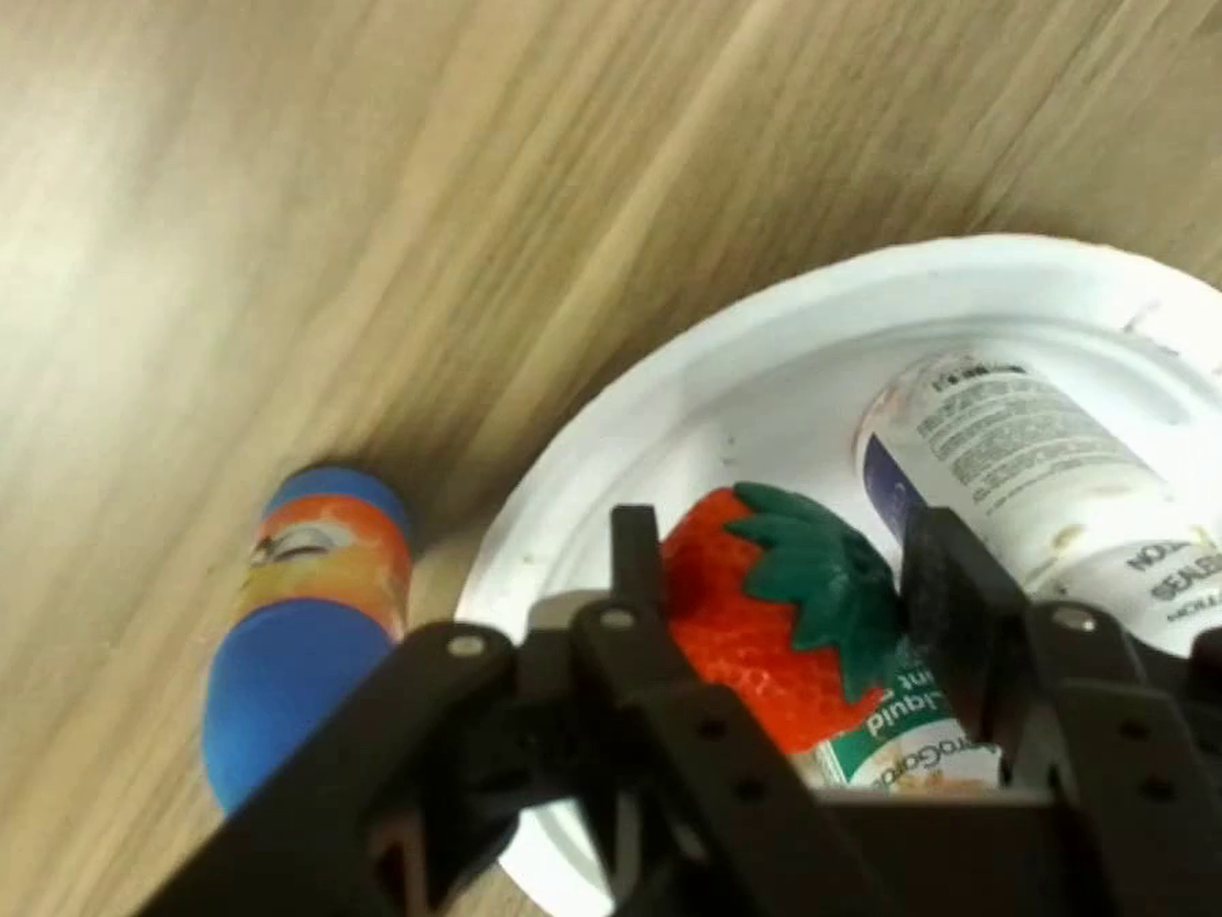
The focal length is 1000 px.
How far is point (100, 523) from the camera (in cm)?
21.6
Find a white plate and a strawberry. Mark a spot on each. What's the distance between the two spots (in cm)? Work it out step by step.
White plate: at (737, 407), depth ~ 21.3 cm
Strawberry: at (784, 625), depth ~ 15.8 cm
Difference across the image ~ 3.6 cm
Depth difference = 21.3 - 15.8 = 5.5 cm
Straight-line distance = sqrt(difference across the image**2 + depth difference**2) = sqrt(3.6**2 + 5.5**2) = 6.6 cm
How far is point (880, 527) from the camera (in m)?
0.239
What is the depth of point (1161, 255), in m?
0.221
